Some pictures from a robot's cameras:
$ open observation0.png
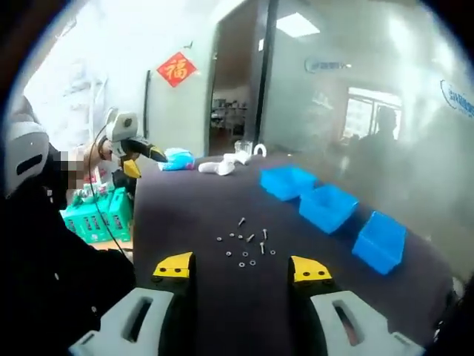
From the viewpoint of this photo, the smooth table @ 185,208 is 14.4 inches away.
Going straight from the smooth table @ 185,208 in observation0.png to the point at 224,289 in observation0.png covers 9.1 inches.
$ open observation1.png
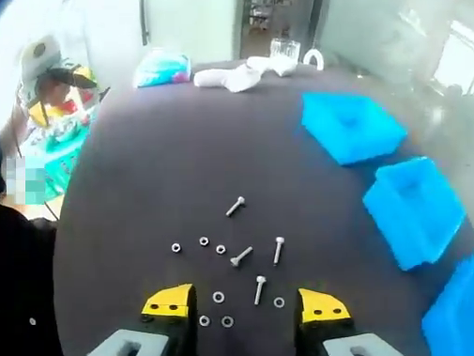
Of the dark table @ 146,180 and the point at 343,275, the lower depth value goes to the point at 343,275.
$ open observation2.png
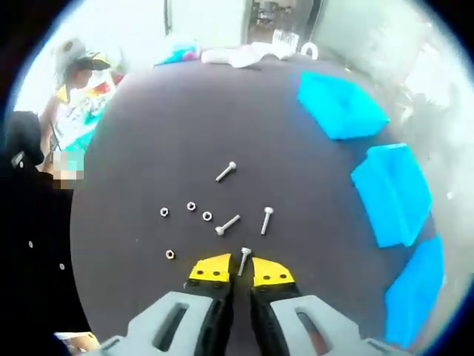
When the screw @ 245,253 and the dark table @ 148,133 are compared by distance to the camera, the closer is the screw.
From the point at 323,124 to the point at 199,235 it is 8.6 inches.
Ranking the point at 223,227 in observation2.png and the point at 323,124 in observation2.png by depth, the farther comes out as the point at 323,124 in observation2.png.
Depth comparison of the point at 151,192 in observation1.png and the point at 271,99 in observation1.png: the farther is the point at 271,99 in observation1.png.
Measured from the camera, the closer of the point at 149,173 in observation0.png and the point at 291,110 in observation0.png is the point at 149,173 in observation0.png.
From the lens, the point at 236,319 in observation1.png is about 5.2 inches away.
